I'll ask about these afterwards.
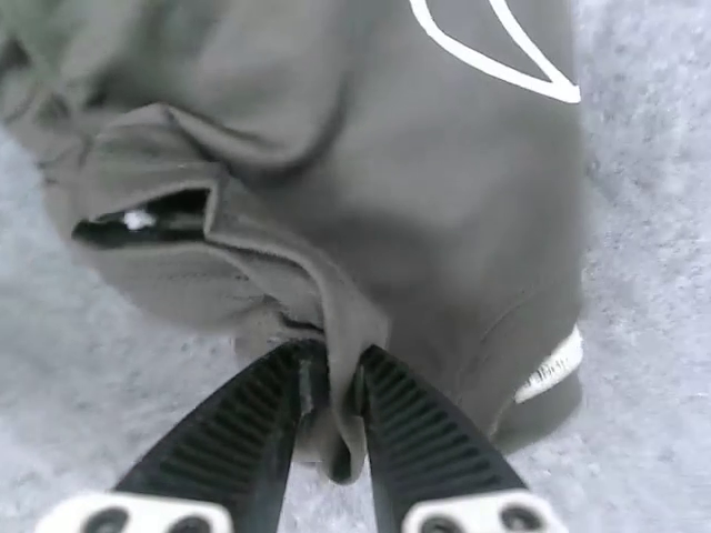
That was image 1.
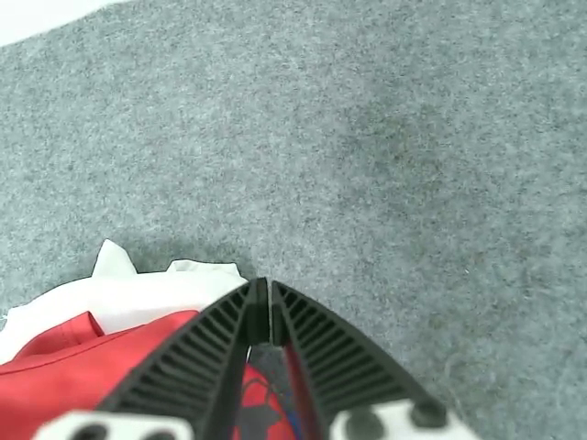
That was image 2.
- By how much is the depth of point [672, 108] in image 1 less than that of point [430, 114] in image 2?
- 13.8 cm.
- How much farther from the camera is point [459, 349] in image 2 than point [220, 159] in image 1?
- 13.8 cm.
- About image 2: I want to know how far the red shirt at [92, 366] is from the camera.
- Approximately 21.4 cm.
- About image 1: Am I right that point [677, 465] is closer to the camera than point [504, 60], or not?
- No.
